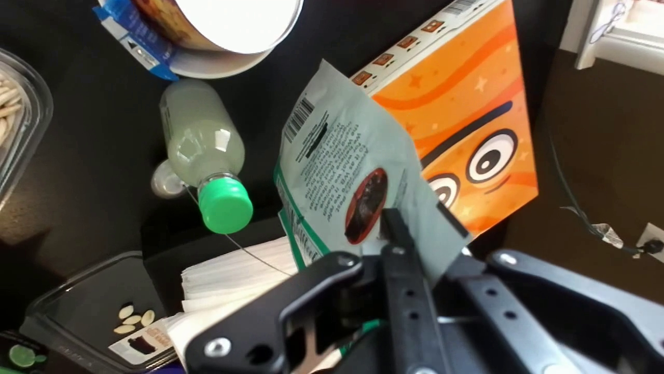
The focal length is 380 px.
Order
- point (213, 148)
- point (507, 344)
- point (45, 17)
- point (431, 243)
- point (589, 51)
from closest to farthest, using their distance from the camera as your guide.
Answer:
point (507, 344), point (431, 243), point (213, 148), point (45, 17), point (589, 51)

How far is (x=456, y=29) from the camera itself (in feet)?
1.078

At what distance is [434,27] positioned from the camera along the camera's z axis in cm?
34.8

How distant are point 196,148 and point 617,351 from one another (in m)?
0.214

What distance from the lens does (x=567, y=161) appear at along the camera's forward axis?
36.35 inches

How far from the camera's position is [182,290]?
1.221 feet

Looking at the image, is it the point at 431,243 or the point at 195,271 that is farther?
the point at 195,271

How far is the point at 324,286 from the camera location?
0.351 feet

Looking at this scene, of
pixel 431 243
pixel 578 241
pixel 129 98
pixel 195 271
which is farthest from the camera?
pixel 578 241

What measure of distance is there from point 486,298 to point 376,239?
0.215ft

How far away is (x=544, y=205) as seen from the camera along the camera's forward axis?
41.11 inches

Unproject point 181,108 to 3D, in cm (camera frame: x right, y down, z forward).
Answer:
(-10.2, -5.3, 25.4)

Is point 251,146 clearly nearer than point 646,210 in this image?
Yes

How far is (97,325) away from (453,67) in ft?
1.436

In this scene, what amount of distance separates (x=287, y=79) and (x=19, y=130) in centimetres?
20.1

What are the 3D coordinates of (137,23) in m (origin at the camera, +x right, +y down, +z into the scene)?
(-0.109, -0.091, 0.211)

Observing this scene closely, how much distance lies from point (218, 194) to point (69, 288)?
27.5 cm

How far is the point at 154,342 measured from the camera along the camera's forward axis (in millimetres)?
444

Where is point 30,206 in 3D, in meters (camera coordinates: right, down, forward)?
(-0.251, 0.014, 0.315)

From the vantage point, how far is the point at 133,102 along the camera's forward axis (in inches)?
12.05

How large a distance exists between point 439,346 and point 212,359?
4.8 cm

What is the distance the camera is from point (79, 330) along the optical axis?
1.284ft

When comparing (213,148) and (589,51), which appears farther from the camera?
(589,51)
